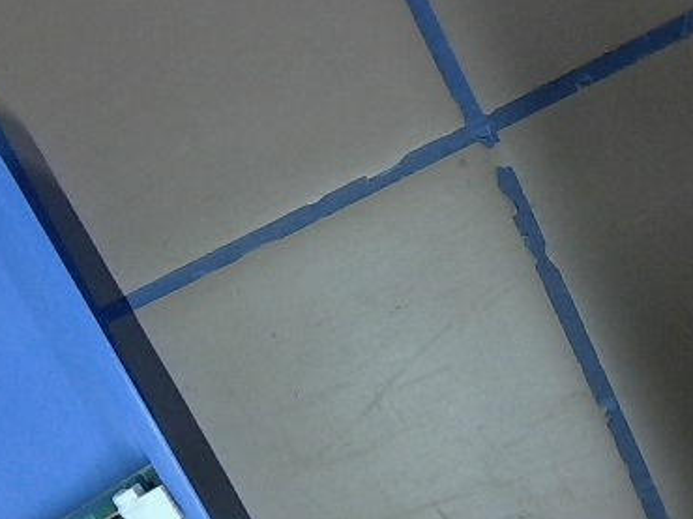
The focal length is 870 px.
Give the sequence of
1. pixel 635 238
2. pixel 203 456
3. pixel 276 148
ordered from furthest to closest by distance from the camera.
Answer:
1. pixel 203 456
2. pixel 276 148
3. pixel 635 238

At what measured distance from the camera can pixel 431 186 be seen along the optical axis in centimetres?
44.5

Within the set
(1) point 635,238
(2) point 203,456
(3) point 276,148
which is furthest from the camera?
(2) point 203,456

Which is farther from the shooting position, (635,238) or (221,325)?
(221,325)

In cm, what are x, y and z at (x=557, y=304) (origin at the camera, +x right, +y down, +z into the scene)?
(10.7, 2.3, 44.2)

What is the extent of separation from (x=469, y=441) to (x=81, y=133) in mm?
268

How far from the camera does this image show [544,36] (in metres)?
0.425

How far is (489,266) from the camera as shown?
446mm

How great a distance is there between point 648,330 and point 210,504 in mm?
262

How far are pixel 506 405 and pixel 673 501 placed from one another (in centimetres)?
9.8

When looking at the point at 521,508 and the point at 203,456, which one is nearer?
the point at 521,508

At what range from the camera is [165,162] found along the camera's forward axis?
470 millimetres

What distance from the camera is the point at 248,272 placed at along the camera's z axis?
0.471 meters

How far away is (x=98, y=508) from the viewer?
1.567 ft

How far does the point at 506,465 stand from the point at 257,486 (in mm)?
141

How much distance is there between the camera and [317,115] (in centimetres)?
45.1

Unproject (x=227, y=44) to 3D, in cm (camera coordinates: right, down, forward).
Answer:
(-6.1, -11.0, 45.4)

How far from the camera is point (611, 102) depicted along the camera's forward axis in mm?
423

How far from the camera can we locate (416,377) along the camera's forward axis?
462mm

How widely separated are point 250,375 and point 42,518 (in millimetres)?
165

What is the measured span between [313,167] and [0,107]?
179 millimetres

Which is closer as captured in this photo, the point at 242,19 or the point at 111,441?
the point at 242,19

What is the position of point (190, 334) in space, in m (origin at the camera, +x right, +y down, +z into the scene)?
(-0.087, 0.042, 0.483)
